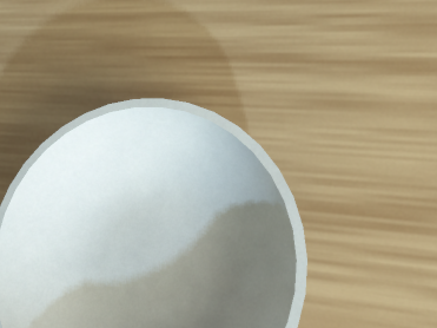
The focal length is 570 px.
[request] Camera-to-bowl at column 146, row 271 range in meters?
[reply] 0.200 m
[request] I need to know: is pixel column 85, row 64 nearer the camera than pixel column 368, row 110 is?
[reply] no
[request] Report the depth value at pixel column 266, row 254. Answer in meters.
[reply] 0.186 m
[request] distance camera pixel column 261, row 193
Answer in meters.
[reply] 0.185 m
[request] I want to know how far pixel column 19, row 322 is from the camera. Answer in meters.
[reply] 0.190 m
